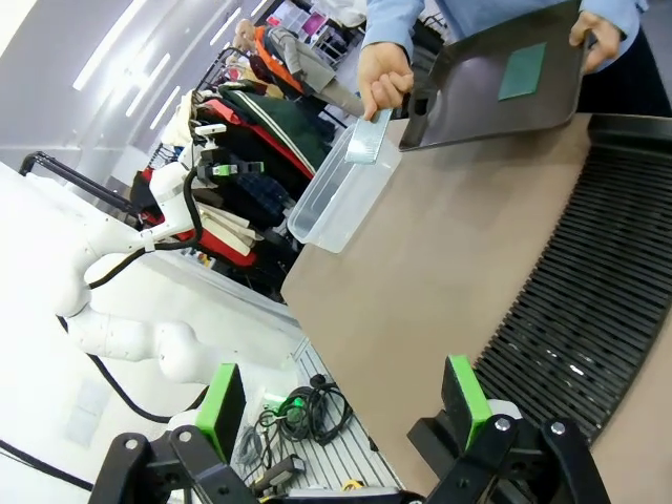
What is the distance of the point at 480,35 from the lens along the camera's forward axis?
0.614m

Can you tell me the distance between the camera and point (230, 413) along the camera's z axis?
0.119 m

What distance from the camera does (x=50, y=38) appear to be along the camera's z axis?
157.9cm

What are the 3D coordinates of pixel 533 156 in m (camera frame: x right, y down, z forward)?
(0.309, -0.163, 0.526)

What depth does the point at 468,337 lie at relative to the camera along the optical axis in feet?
1.577

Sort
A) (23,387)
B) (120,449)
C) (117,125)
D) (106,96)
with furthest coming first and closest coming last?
(117,125) → (106,96) → (23,387) → (120,449)

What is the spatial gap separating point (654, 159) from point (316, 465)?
884 millimetres

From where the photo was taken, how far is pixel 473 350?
1.525ft

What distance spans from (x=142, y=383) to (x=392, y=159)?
1.843 m

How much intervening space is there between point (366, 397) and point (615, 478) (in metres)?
0.411

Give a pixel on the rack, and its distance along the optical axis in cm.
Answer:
(589, 284), 34.5 cm

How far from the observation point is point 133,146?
5945mm

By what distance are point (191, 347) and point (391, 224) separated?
0.572 meters

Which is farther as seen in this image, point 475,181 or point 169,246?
point 169,246

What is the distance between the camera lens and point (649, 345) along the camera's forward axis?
26.0 centimetres

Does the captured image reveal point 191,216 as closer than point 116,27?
Yes

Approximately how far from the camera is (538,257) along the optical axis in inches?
17.44

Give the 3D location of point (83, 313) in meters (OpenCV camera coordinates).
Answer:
(-0.618, 0.129, 0.777)
